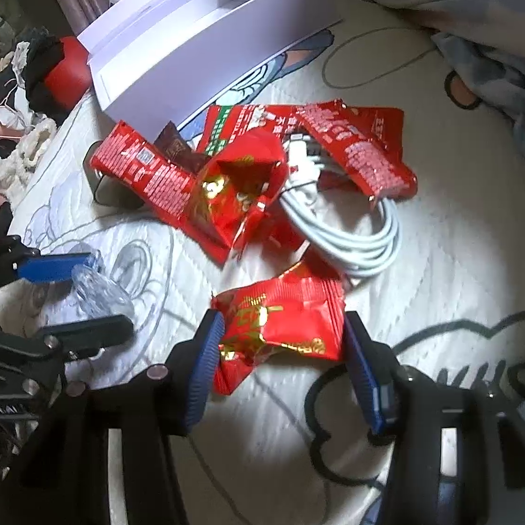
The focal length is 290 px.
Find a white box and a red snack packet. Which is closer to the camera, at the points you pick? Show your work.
White box: at (171, 55), depth ≈ 16.0 cm
Red snack packet: at (293, 311), depth ≈ 10.6 cm
Compare the depths: 10.6 < 16.0
Closer: red snack packet
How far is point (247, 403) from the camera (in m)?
0.124
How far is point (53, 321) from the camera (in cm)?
16.8
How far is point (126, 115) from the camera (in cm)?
17.2
